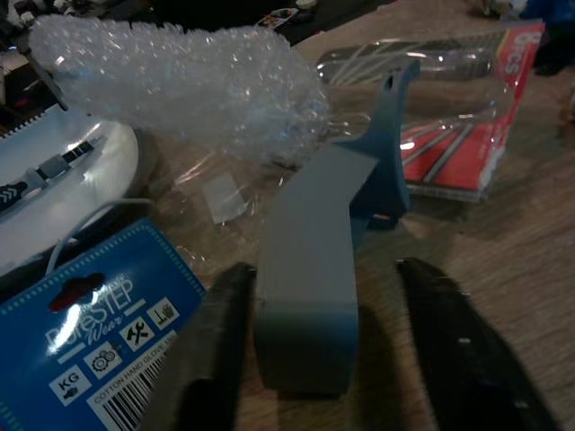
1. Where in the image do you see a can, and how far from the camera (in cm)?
I can't find the can in this picture.
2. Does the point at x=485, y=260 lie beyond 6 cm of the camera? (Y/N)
Y
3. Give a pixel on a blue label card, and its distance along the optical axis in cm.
x=94, y=337, 12.2 cm
